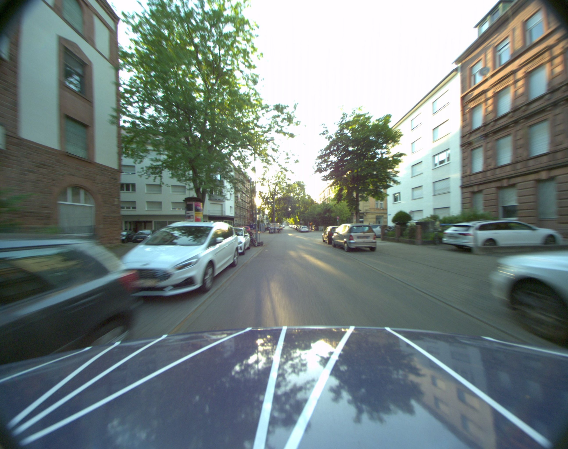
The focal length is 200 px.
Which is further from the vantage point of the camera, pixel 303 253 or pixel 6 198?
pixel 303 253

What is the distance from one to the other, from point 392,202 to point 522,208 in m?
16.0

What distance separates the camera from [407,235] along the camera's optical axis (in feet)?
51.8

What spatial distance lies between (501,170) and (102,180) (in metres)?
27.0

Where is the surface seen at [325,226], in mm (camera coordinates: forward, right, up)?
(46525, 9389, 13)

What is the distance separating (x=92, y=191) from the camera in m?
12.0

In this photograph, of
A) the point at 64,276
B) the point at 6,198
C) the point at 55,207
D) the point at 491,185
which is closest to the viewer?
the point at 64,276

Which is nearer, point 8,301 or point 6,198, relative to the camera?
point 8,301

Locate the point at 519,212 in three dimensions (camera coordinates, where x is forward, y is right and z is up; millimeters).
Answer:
(13127, 15405, 936)

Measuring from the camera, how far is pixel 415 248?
491 inches

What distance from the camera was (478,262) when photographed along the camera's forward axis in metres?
7.96

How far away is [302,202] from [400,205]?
126 ft

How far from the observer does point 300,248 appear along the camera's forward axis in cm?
1389

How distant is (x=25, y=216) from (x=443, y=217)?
29.3 meters

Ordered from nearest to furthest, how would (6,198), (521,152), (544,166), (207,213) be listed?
(6,198) < (544,166) < (521,152) < (207,213)

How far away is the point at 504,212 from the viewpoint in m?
14.6

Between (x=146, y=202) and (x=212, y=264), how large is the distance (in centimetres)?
3352

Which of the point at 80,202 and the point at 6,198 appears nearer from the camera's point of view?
the point at 6,198

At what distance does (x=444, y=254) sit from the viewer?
9996 mm

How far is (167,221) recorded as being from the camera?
32.4m

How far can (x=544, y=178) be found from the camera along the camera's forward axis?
38.7ft

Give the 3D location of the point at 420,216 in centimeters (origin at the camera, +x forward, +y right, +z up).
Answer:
(2315, 1566, 119)

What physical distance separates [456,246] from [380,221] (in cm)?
4246
